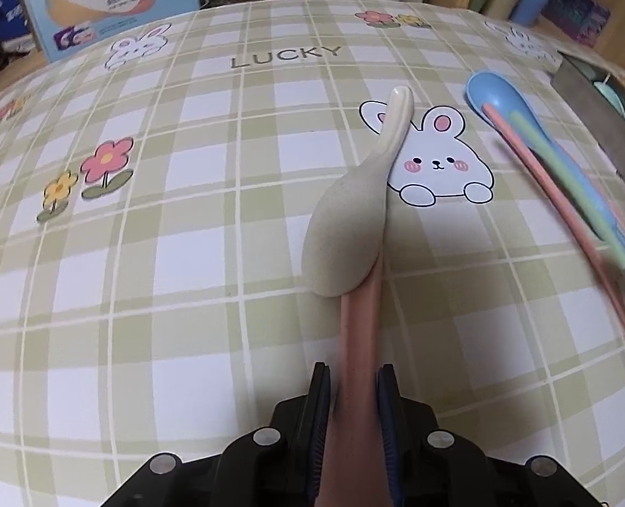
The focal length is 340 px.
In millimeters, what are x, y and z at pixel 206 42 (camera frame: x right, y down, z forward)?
(-107, -205, 275)

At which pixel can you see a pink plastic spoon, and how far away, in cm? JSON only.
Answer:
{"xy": [361, 339], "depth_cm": 12.8}

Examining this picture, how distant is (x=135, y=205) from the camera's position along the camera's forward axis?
17.3 centimetres

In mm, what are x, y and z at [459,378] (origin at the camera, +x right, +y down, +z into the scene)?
(60, 51, 126)

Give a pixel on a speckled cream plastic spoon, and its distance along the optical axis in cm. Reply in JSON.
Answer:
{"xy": [346, 233], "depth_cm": 14.3}

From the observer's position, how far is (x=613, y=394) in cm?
11.4

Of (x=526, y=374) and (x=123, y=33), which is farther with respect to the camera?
(x=123, y=33)

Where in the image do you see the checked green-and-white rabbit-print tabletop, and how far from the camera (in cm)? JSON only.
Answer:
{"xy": [131, 277], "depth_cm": 15.0}

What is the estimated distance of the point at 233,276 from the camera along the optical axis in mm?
150

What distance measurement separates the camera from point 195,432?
11.6cm

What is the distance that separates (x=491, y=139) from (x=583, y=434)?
191 mm

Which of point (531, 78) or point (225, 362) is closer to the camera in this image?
point (225, 362)

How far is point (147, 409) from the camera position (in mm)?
120

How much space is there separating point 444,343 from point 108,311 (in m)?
0.154

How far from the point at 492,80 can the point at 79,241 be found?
0.945 ft

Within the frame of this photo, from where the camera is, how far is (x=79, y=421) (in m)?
0.115

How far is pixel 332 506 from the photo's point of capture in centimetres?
9.4

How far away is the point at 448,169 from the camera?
0.185 metres

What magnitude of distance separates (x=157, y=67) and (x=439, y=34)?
281mm

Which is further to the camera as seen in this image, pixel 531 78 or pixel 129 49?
pixel 129 49
